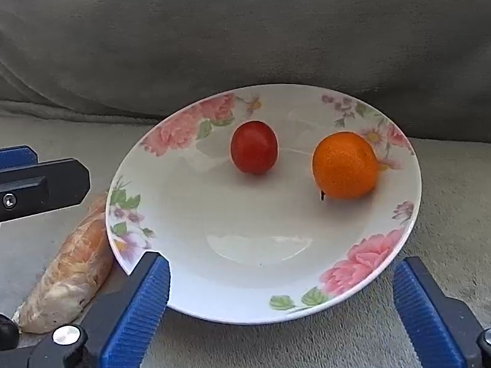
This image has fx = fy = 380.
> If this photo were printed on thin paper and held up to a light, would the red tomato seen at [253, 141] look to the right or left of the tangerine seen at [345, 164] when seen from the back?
right
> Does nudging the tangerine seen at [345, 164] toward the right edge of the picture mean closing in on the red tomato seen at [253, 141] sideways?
no
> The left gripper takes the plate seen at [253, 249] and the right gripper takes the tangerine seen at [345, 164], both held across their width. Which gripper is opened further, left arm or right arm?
left arm
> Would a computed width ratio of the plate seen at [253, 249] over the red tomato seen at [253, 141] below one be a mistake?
yes
